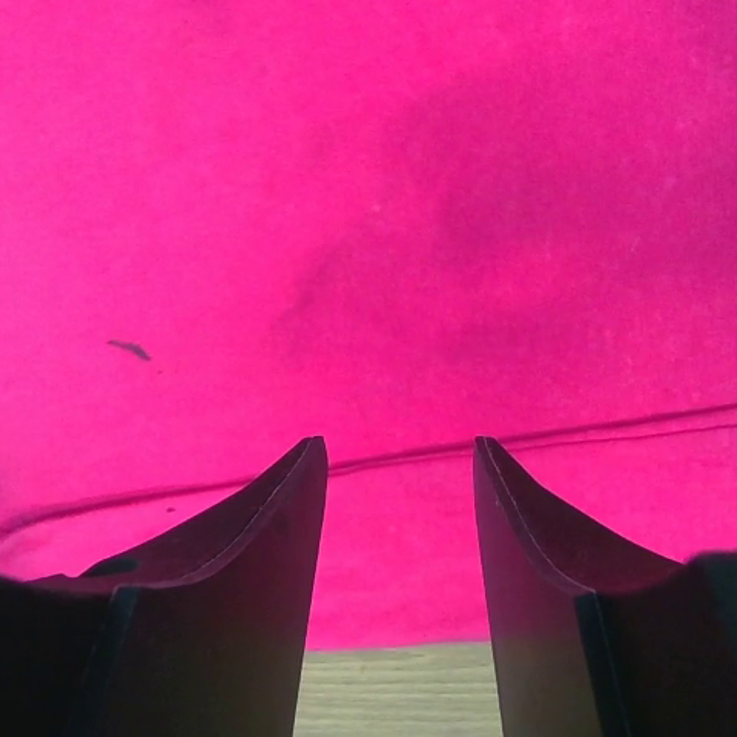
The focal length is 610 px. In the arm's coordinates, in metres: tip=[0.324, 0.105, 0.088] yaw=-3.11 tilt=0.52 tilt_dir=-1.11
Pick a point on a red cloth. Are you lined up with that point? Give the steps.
Red cloth: at (395, 226)
Going straight down, the gripper lands at: (452, 346)
Error right in the image ≈ -0.019 m
Error up in the image ≈ 0.043 m
Image right, in the arm's axes = (cos(yaw), sin(yaw)) = (cos(-3.11), sin(-3.11)) = (-1.000, -0.032)
Image up, in the arm's axes = (-sin(yaw), cos(yaw)) = (0.032, -1.000)
Move = error right × image right + error up × image up = -0.019 × (-1.000, -0.032) + 0.043 × (0.032, -1.000) = (0.020, -0.042) m
Goal = tip + move = (0.324, 0.105) + (0.020, -0.042) = (0.344, 0.063) m
Length of the move = √(0.020² + (-0.042)²) = 0.047 m
Lined up (within 0.02 m)? 0.047 ≥ 0.02, so no
